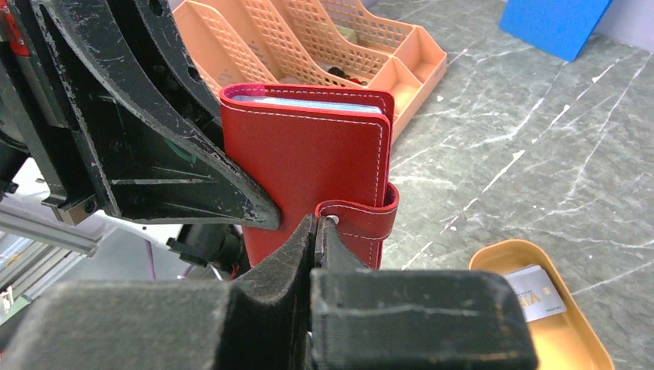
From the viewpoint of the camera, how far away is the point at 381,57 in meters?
0.627

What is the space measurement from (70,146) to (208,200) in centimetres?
6.3

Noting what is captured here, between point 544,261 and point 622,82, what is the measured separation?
353 millimetres

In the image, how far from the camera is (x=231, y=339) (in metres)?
0.035

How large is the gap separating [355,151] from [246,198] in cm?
5.9

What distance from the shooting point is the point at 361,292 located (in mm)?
33

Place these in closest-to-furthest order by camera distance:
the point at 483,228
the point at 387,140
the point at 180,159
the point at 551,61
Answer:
the point at 387,140 → the point at 180,159 → the point at 483,228 → the point at 551,61

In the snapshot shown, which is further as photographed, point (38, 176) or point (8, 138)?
point (38, 176)

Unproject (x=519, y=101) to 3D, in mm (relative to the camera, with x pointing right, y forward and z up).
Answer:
(328, 584, 144)

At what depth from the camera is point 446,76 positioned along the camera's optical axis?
0.656 m

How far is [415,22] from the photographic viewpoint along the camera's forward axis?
749 millimetres

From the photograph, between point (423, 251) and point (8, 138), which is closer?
point (8, 138)

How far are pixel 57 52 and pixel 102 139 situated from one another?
0.037 meters

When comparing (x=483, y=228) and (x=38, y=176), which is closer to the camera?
(x=38, y=176)

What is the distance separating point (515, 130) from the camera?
562 millimetres

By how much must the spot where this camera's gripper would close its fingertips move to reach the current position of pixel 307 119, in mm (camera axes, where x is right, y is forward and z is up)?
(-4, -17, 44)

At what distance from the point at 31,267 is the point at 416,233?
86.3 cm

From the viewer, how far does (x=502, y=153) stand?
550 millimetres

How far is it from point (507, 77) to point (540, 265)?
1.156 feet

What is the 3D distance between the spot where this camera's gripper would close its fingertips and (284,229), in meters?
0.027

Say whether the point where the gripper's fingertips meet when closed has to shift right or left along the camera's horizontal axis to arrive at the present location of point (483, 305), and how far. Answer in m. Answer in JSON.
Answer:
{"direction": "right", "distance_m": 0.020}

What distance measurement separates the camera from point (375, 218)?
148 mm

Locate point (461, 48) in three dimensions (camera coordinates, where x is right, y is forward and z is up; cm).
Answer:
(26.1, 67.6, 27.3)

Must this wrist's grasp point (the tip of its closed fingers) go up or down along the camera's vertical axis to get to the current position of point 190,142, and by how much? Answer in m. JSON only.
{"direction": "up", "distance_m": 0.036}

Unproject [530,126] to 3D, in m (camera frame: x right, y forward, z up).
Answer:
(0.331, 0.558, 0.096)

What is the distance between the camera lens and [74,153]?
149 mm

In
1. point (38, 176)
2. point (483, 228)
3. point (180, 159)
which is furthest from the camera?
point (483, 228)
